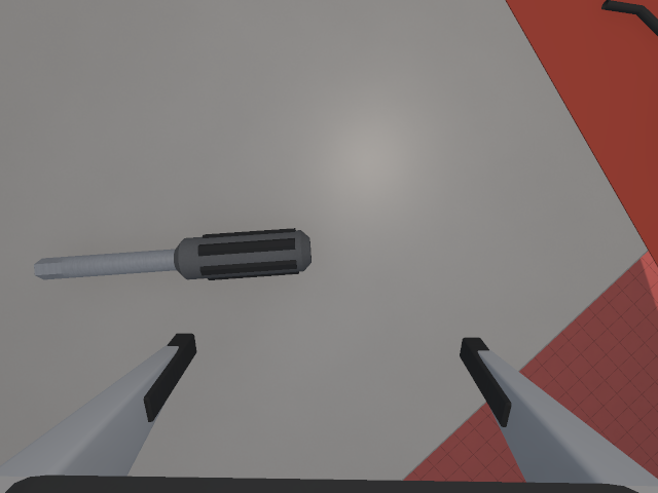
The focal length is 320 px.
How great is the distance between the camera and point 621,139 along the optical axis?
0.424 ft

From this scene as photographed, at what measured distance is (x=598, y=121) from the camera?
12.9 centimetres

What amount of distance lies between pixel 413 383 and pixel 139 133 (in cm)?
14.8

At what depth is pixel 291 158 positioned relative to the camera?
0.414 ft

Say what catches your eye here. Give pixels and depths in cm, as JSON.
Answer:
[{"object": "screwdriver", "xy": [196, 258], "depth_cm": 11.0}]

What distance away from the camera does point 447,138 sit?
0.128 m

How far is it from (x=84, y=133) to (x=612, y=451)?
184 millimetres

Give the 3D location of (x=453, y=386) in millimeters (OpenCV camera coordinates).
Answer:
(51, 57, 129)

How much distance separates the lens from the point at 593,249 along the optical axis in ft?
0.427

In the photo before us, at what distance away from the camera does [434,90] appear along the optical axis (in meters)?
0.127

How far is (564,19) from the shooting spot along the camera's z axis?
0.419 ft

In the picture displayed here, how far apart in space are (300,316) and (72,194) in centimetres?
10.1

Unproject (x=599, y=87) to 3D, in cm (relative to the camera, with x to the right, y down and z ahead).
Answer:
(11.0, -6.4, 12.9)

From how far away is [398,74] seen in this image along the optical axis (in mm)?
127

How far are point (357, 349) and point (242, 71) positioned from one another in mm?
120
